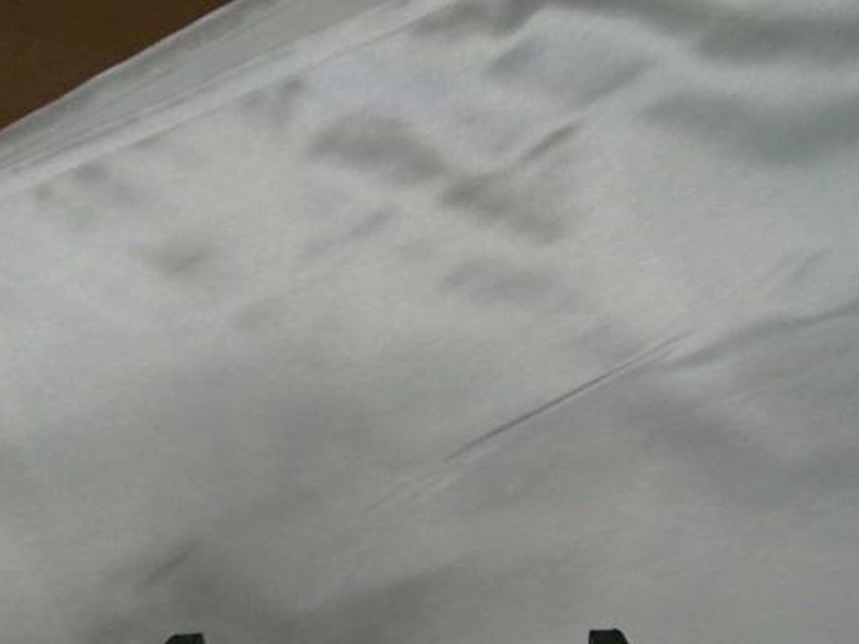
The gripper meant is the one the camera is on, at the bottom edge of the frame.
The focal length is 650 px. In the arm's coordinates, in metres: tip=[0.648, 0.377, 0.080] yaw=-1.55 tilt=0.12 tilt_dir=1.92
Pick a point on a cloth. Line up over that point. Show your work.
Cloth: pixel (452, 339)
Where the gripper would land: (437, 532)
Gap right in the image: about 0.006 m
Gap up in the image: about 0.072 m
Image right, in the arm's axes = (cos(yaw), sin(yaw)) = (cos(-1.55), sin(-1.55)) = (0.021, -1.000)
Image up, in the arm's axes = (-sin(yaw), cos(yaw)) = (1.000, 0.021)
Move = gap right * image right + gap up * image up = 0.006 * (0.021, -1.000) + 0.072 * (1.000, 0.021) = (0.072, -0.004) m
New position = tip + move = (0.648, 0.377) + (0.072, -0.004) = (0.720, 0.373) m
Distance to move = sqrt(0.072^2 + (-0.004)^2) = 0.072 m
Lined up before the move (within 0.02 m)? 0.072 >= 0.02, so no
